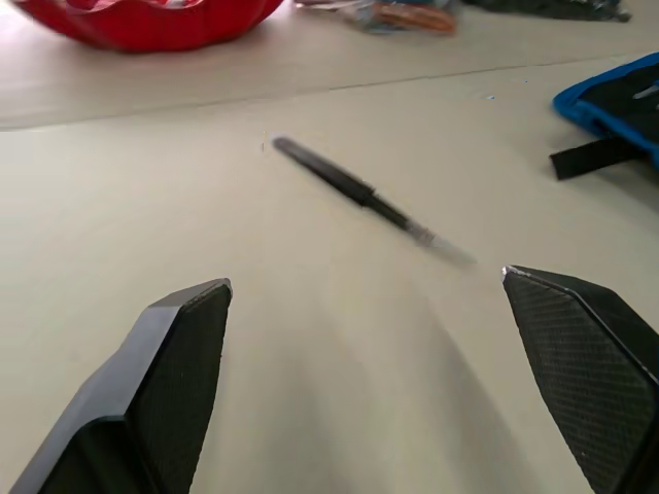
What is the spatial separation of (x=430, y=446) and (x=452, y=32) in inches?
13.85

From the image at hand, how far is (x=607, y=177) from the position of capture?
0.649ft

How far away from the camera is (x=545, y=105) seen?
252mm

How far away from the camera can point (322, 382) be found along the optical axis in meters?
0.12

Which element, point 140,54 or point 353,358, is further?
point 140,54

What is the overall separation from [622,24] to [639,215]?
30.4 cm

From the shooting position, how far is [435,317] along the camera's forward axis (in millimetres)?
139

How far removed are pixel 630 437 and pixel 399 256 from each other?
104 mm

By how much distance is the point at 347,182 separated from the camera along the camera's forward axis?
19.0cm

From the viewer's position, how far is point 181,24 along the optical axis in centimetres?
29.3

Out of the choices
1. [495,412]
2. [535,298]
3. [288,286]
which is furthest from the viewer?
[288,286]

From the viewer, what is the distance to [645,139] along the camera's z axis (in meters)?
0.19

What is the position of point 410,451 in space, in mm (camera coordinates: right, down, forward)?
(22, 56, 108)

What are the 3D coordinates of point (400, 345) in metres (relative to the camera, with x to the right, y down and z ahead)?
(0.023, 0.033, 0.131)

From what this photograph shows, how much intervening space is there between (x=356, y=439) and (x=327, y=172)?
0.409 feet

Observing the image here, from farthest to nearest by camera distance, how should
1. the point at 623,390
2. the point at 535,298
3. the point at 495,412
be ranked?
the point at 495,412, the point at 535,298, the point at 623,390

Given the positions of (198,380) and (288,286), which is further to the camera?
(288,286)

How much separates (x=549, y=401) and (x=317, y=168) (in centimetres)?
14.5

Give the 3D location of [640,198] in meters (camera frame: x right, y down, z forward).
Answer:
(0.145, -0.021, 0.186)

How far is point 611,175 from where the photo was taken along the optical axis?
0.20 m

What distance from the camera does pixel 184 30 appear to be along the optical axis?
29.8 cm

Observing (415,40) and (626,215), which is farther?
(415,40)

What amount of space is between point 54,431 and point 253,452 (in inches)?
2.40
